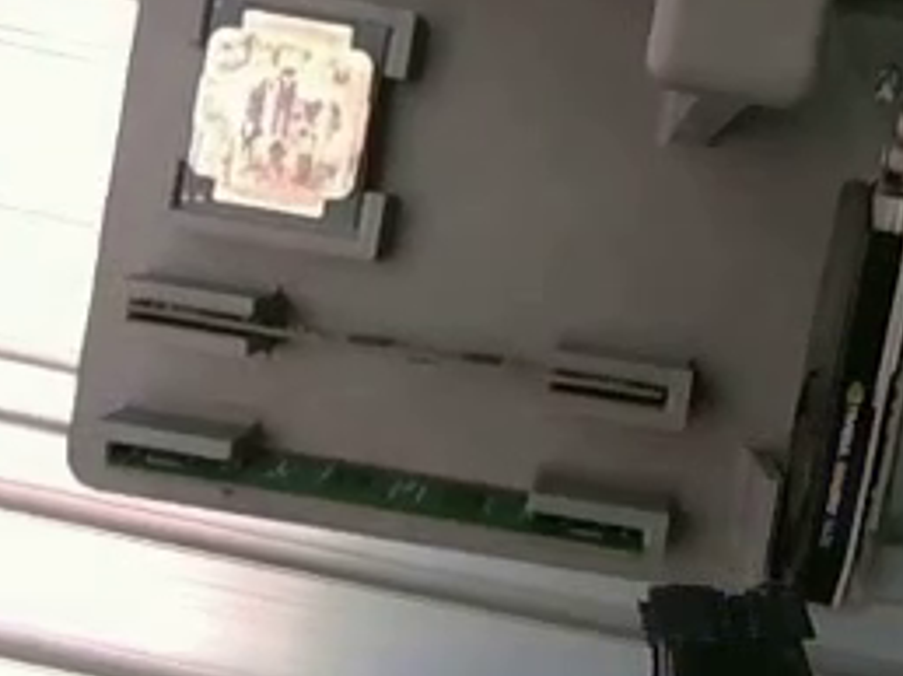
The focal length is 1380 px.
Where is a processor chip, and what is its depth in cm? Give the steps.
Pixel: (285, 89)
Edge pixels: (266, 207), (298, 17)
Size in the image = sqrt((298 - 266)**2 + (207 - 17)**2) = 193 px
True size ~ 4.9 cm
Distance from the camera = focal length * true size / size in the image = 1380 * 4.9 / 193 = 35.0 cm
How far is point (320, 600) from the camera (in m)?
0.373
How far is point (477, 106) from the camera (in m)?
0.361
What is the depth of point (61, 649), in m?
0.373
